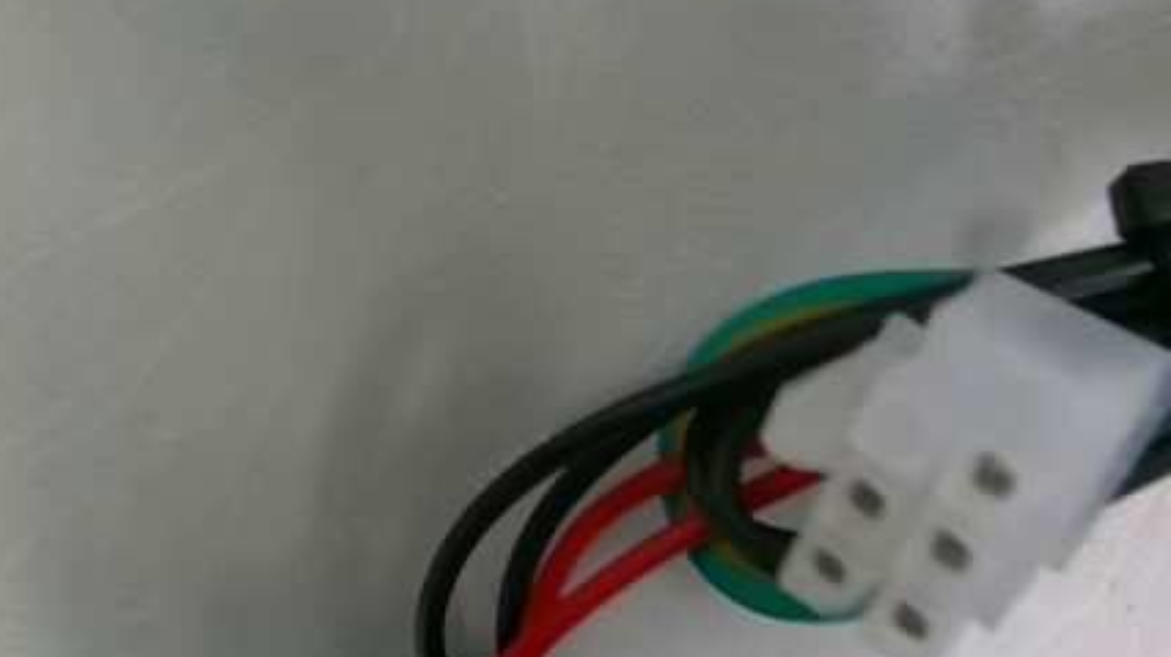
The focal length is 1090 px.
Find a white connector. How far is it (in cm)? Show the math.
Position in the image: (944, 474)
Edge pixels: (833, 614), (1047, 294)
Size in the image = √((1047 − 833)² + (614 − 294)²) = 385 px
Real size ≈ 2.5 cm
Distance = focal length × real size ÷ size in the image = 1090 × 2.5 ÷ 385 = 7.1 cm
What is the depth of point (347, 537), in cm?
8.7
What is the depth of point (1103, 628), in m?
0.092
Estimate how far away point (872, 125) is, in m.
0.077
